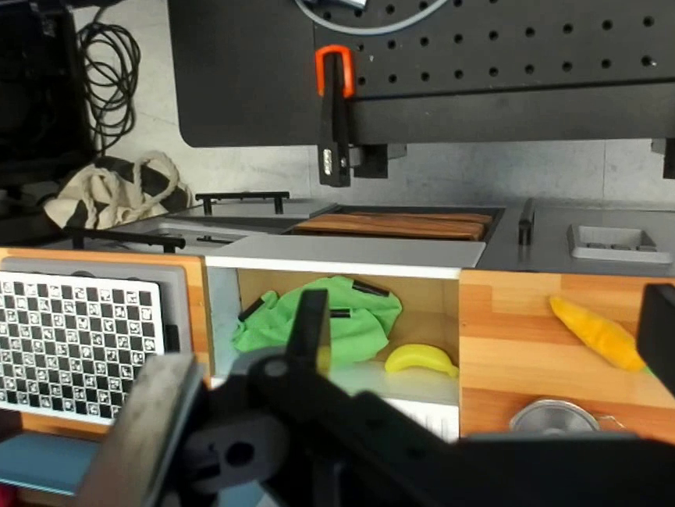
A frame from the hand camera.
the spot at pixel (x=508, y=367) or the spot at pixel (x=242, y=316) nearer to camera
The spot at pixel (x=508, y=367)
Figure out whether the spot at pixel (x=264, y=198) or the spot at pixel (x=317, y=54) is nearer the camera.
The spot at pixel (x=317, y=54)
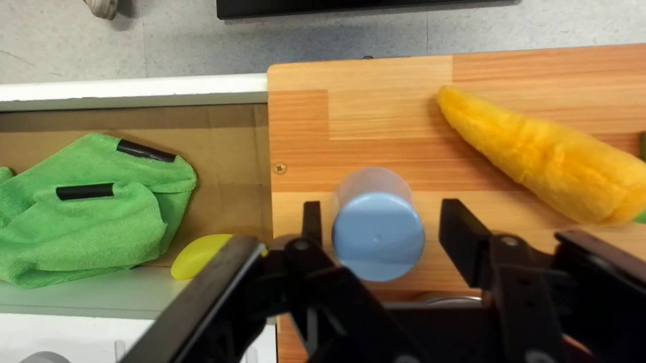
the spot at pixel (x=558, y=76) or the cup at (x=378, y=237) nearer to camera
The cup at (x=378, y=237)
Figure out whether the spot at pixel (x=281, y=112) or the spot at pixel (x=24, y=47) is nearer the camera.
The spot at pixel (x=281, y=112)
